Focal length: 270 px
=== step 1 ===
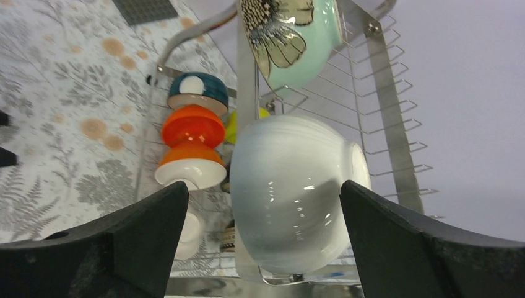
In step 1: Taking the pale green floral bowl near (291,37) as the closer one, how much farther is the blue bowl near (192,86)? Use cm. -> It's 26.1cm farther away.
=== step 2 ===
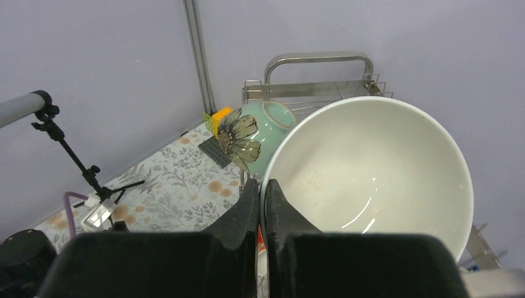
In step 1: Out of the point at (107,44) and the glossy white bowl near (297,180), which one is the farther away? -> The point at (107,44) is the farther one.
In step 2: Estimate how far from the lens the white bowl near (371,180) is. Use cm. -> Its depth is about 17.0cm.
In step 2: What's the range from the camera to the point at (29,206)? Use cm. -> I'd say 69.4cm.
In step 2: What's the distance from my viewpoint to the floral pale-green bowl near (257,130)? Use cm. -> 32.3cm.
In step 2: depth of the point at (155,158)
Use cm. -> I'd estimate 85.1cm.
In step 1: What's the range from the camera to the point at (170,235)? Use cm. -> 12.1cm, roughly.
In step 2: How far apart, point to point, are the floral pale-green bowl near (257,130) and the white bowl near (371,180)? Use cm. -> roughly 17.6cm
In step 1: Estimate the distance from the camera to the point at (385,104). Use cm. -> I'd estimate 38.9cm.
